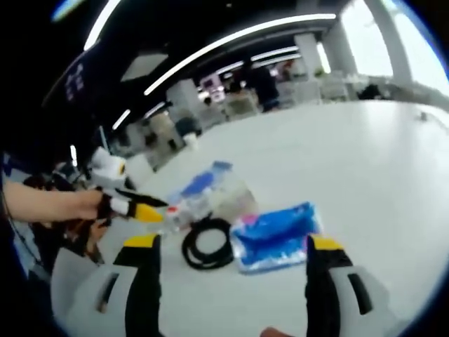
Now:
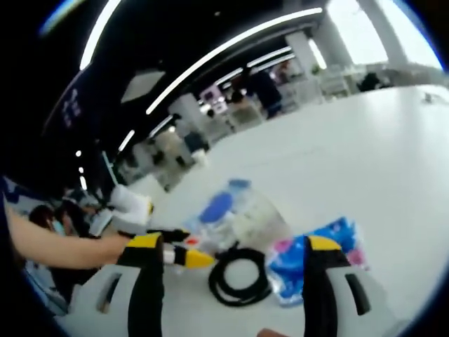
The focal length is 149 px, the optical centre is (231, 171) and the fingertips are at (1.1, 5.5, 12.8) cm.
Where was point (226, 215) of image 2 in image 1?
[205, 191]
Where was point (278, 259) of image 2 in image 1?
[244, 229]
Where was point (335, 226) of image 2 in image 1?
[299, 209]
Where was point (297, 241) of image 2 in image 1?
[263, 218]
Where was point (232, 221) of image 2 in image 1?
[209, 196]
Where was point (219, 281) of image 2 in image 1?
[191, 247]
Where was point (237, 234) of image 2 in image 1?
[211, 206]
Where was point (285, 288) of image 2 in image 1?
[247, 255]
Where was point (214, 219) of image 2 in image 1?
[194, 194]
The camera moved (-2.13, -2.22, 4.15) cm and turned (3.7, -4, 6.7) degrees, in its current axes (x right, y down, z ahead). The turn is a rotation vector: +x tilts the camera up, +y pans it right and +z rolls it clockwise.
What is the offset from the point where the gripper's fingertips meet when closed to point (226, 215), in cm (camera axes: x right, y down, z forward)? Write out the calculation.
In image 1: (205, 191)
Lens distortion: too large to triangulate
Depth ≈ 34.7 cm
Right of the camera ≈ -1.1 cm
Down from the camera ≈ 10.7 cm
From the fingertips = (right, down, depth) − fingertips = (-1.1, 10.7, 34.7) − (1.1, 5.5, 12.8) = (-2.2, 5.2, 21.9) cm
Between the fingers? no
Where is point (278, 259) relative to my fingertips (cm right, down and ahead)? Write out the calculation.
In image 1: (244, 229)
Lens distortion: too large to triangulate
Depth ≈ 17.6 cm
Right of the camera ≈ 6.7 cm
Down from the camera ≈ 12.4 cm
From the fingertips = (right, down, depth) − fingertips = (6.7, 12.4, 17.6) − (1.1, 5.5, 12.8) = (5.6, 6.9, 4.8) cm
Between the fingers? no
